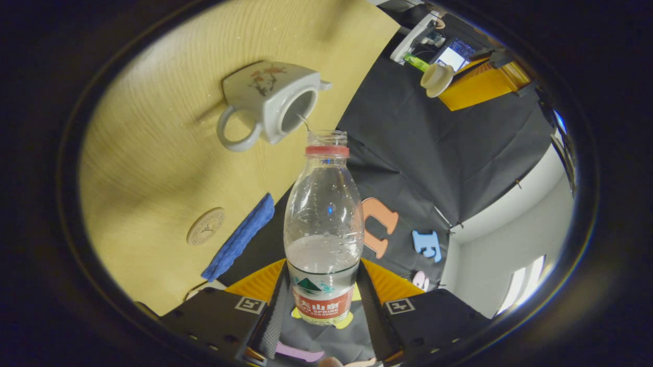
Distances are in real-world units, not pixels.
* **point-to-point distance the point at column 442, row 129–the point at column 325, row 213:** 1.224 m.
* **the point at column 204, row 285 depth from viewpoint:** 0.343 m.
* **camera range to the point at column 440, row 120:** 0.903 m.
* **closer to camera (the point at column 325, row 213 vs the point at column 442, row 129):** The point at column 325, row 213.
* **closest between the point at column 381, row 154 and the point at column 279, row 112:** The point at column 279, row 112.
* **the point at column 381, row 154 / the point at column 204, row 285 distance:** 1.254 m.
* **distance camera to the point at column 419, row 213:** 1.076 m.
